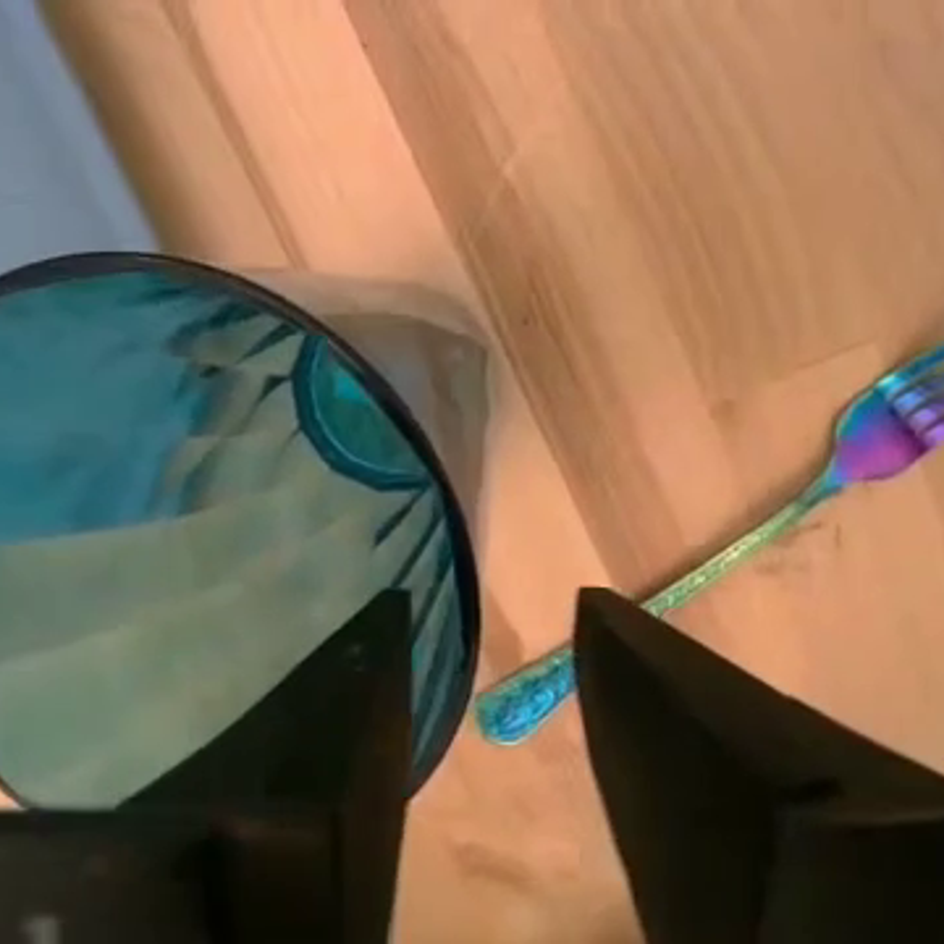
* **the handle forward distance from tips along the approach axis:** 143mm.
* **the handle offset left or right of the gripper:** Right: 25mm.
